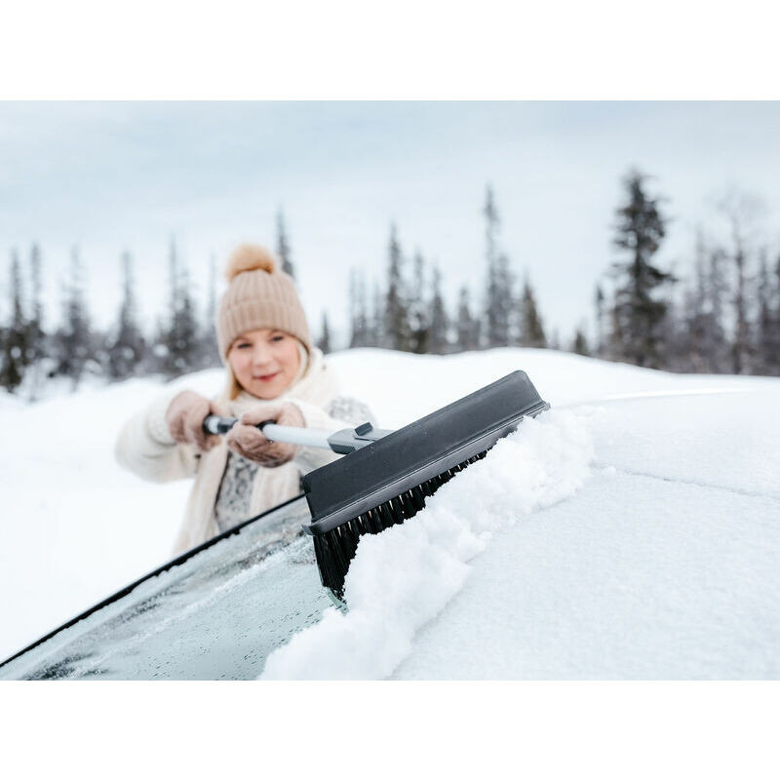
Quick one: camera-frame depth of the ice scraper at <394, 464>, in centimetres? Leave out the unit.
98.4

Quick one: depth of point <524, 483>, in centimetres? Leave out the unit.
94.9

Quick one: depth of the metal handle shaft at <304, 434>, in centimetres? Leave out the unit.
135.7

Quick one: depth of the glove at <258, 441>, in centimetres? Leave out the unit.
156.5

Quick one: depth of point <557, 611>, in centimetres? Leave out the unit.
80.8

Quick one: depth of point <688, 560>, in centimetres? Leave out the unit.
82.6

